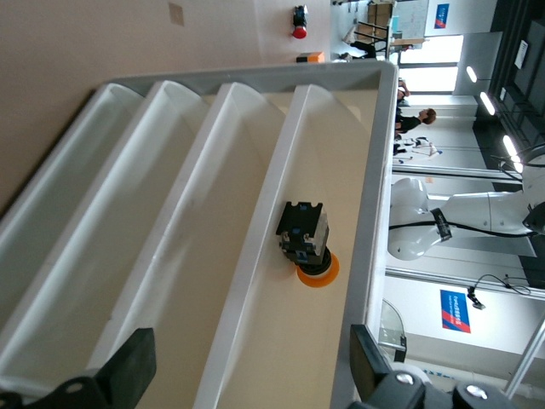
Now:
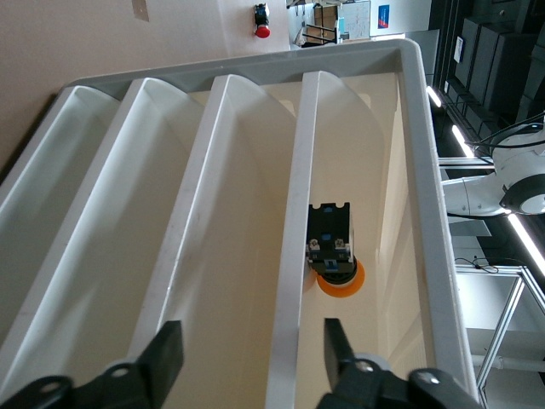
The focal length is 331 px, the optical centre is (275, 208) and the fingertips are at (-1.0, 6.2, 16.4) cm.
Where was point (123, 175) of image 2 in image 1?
[139, 160]
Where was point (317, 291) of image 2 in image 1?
[294, 279]
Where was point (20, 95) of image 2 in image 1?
[66, 89]
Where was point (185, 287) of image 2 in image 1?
[173, 258]
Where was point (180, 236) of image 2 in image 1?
[169, 217]
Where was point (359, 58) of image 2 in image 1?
[347, 75]
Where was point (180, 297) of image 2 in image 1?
[165, 266]
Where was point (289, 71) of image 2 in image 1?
[287, 82]
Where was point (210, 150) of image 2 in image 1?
[208, 147]
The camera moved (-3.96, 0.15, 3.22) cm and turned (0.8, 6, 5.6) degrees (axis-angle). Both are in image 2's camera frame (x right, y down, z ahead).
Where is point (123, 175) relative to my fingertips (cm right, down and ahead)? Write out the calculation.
Same point in image 1: (139, 160)
Lens distortion: small
With the camera's turn undone = (139, 160) rotated by (-0.8, -6, -5.6) degrees = (93, 178)
Parallax in x = 93 - 123 = -30 px
Pixels from centre = 93 - 275 = -182 px
Depth = (focal length * move right - pixels from centre * move ahead) / parallax = (331 * (-3.96) - (-182) * 3.22) / (-30) = (-1310.76 - (-586.04)) / (-30) = -724.72 / (-30) = 24.2 cm
Right of the camera = (x - centre x) * depth / focal length = (123 - 275) * 24.2 / 331 = -11.1 cm
Down from the camera = (y - centre y) * depth / focal length = (175 - 208) * 24.2 / 331 = -2.4 cm
Offset = (right, down, depth) - fingertips = (-11.1, -2.4, 24.2) - (-1.0, 6.2, 16.4) = (-10.1, -8.6, 7.8) cm
If I closed now, would that point be between the fingertips? no
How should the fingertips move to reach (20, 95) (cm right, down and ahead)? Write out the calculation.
Same point in image 1: (66, 89)
Lens distortion: small
With the camera's turn undone = (66, 89) rotated by (-0.8, -6, -5.6) degrees = (3, 109)
Parallax in x = 3 - 20 = -17 px
Pixels from centre = 3 - 275 = -272 px
Depth = (focal length * move right - pixels from centre * move ahead) / parallax = (331 * (-3.96) - (-272) * 3.22) / (-17) = (-1310.76 - (-875.84)) / (-17) = -434.92 / (-17) = 25.6 cm
Right of the camera ~ -19.9 cm
Down from the camera ~ -8.8 cm
Offset = (right, down, depth) - fingertips = (-19.9, -8.8, 25.6) - (-1.0, 6.2, 16.4) = (-18.9, -15.0, 9.2) cm
If I closed now, would that point be between the fingertips? no
